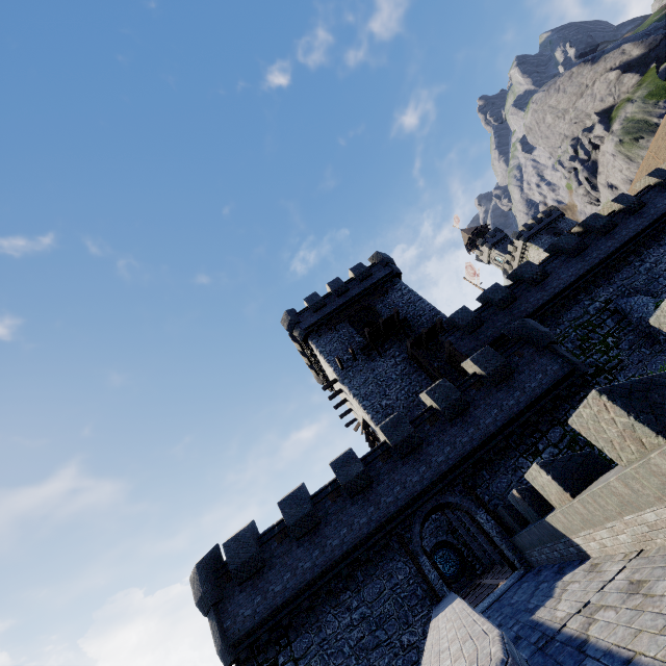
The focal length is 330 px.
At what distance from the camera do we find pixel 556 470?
788 cm

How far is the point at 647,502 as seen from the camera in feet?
16.3

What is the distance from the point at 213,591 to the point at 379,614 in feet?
23.5

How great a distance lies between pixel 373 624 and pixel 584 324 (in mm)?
20379

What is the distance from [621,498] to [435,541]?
28.3m

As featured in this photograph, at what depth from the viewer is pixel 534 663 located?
5.07m

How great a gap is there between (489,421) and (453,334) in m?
7.71

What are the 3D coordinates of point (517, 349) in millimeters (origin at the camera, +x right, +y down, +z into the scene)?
(9811, 857, 17688)

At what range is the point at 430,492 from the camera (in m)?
15.0

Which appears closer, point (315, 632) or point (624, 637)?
point (624, 637)

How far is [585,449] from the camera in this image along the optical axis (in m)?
14.8

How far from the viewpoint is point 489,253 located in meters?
78.3

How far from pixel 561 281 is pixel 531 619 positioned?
2164 centimetres

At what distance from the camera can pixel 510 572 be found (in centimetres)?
1593

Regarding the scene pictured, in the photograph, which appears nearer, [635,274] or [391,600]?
[391,600]

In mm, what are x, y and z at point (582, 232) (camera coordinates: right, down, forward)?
(18559, -7478, 24797)

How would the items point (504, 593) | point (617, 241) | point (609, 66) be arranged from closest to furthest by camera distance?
point (504, 593) → point (617, 241) → point (609, 66)

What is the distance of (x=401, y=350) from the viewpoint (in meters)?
25.4

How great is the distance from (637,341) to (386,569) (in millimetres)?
19177

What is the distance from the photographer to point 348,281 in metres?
30.6

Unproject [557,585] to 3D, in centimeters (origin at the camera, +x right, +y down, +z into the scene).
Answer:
(533, 600, 792)

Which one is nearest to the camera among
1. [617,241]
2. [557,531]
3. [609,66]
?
[557,531]

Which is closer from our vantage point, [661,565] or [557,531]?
[661,565]
